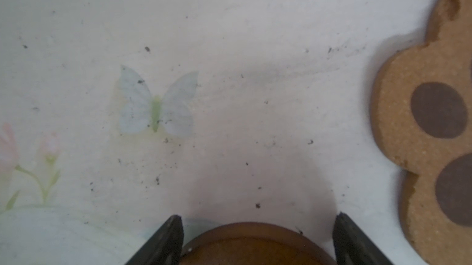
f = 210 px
Q1. Tell me how far the end effector's fingertips are from the tan cork paw-shaped coaster at [465, 108].
A1. 10.2 centimeters

Q2. Tell me how far the end effector's fingertips are from the scratched brown disc at [257, 261].
A2. 1.3 centimeters

